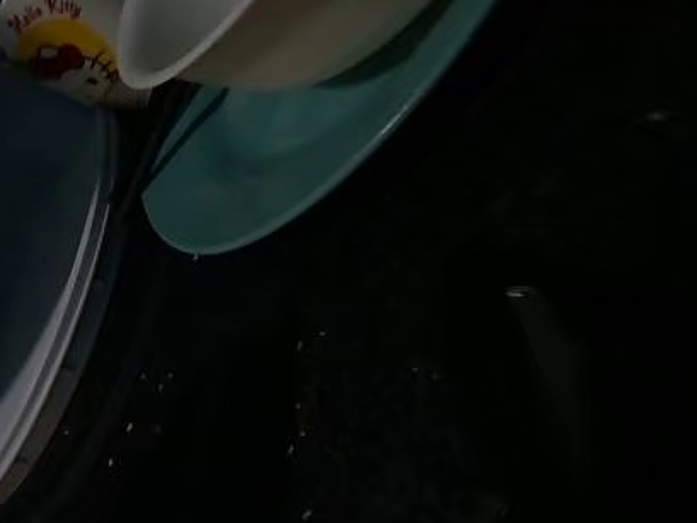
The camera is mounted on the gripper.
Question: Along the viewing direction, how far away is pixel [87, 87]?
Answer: I'd say 35.2 cm.

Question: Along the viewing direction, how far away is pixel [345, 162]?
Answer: I'd say 14.8 cm.

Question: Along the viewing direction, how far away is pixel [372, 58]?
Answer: I'd say 17.8 cm.

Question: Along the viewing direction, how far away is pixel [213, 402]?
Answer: I'd say 20.4 cm.

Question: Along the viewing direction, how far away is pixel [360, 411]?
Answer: I'd say 15.0 cm.

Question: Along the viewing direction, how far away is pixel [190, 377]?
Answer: I'd say 22.4 cm.

